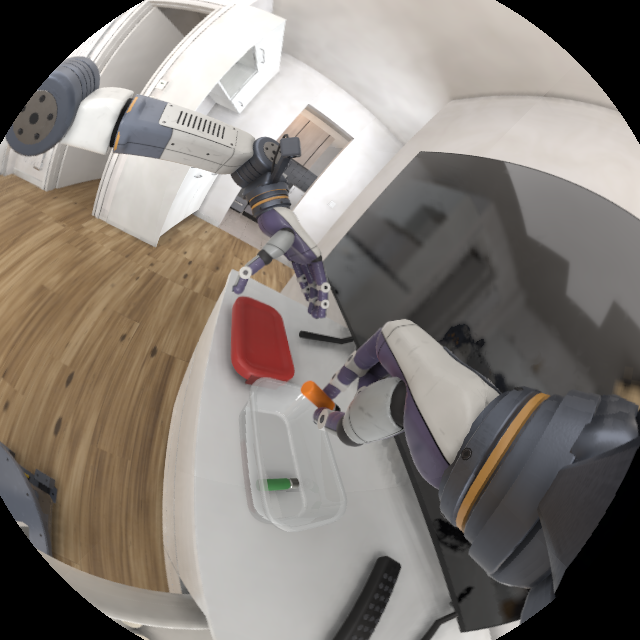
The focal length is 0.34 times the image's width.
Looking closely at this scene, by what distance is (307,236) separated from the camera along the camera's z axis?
0.974ft

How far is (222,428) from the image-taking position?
20.7cm

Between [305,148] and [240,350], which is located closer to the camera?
[240,350]

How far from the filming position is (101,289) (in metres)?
0.832

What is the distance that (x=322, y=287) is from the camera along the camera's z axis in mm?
325

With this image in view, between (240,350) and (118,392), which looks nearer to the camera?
(240,350)

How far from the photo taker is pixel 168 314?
1.132 metres

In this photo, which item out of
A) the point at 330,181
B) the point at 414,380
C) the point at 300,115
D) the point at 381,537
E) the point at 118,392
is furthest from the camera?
the point at 300,115

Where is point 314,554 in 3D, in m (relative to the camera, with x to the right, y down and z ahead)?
(-0.006, 0.253, 0.140)

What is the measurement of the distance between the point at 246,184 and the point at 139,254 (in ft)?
5.320

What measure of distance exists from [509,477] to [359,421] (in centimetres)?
7.6

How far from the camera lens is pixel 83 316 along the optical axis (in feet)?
2.171

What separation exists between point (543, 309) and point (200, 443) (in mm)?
472

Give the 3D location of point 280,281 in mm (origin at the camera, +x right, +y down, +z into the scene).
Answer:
(-467, -455, 2547)

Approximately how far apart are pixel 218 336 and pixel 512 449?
337 mm

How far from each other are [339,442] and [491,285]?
35.9 centimetres

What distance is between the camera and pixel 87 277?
0.779m

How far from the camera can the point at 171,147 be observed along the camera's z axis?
156mm

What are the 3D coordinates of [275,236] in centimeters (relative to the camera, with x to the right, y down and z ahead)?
(-6.0, -11.2, 27.6)

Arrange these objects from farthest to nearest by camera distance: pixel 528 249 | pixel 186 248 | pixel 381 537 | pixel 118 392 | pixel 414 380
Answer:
pixel 186 248 > pixel 118 392 > pixel 528 249 > pixel 381 537 > pixel 414 380

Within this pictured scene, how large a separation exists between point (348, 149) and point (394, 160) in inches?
58.38

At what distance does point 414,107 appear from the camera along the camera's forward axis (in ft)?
4.133

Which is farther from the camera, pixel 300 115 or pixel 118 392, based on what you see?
pixel 300 115
